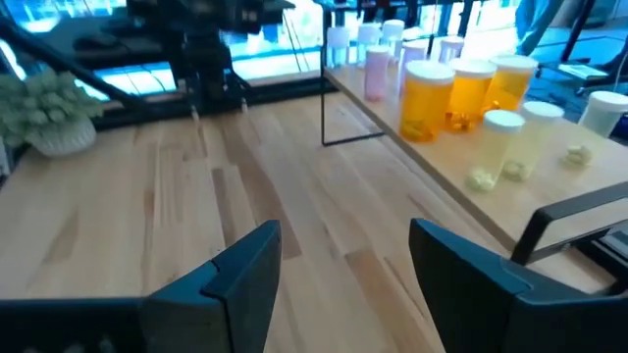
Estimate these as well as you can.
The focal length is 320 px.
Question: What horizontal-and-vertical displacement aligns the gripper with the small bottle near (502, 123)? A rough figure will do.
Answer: About 119 millimeters to the right and 14 millimeters up.

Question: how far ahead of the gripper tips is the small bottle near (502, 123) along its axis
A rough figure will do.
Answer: It's 128 millimeters.

